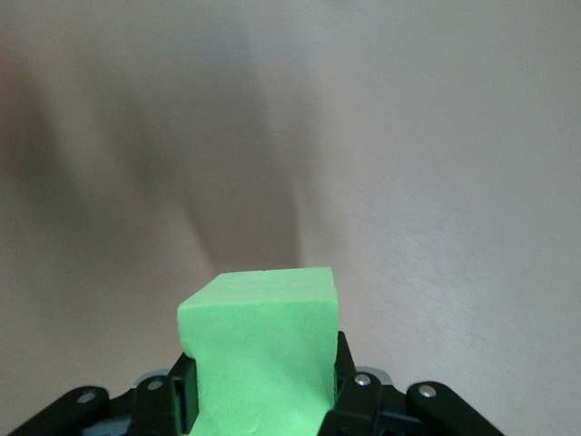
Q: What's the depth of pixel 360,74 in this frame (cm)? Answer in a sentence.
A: That's 23.2 centimetres.
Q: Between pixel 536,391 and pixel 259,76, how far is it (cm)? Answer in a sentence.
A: I get 29.5 centimetres.
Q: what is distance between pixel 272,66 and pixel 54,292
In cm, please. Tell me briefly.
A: 24.6 centimetres
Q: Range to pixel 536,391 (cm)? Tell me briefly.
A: Looks like 24.9 centimetres.
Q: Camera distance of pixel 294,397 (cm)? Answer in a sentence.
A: It's about 12.3 centimetres away.
